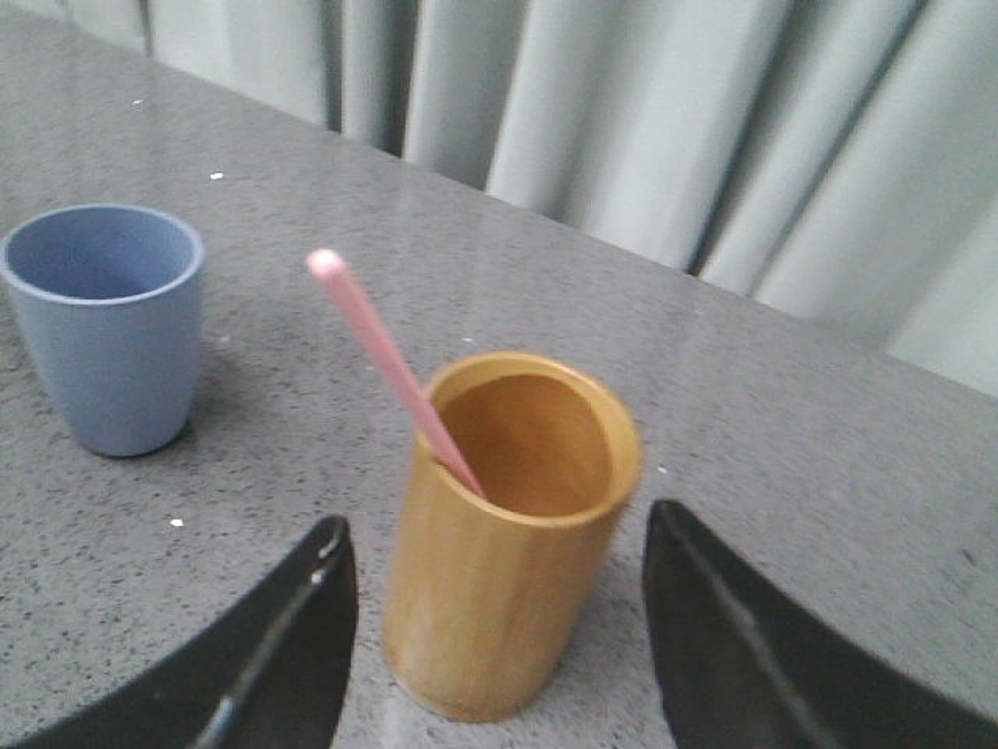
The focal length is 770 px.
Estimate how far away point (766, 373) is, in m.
0.54
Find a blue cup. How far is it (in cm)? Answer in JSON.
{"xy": [102, 276], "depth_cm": 37.0}
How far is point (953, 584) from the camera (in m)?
0.42
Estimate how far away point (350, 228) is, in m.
0.58
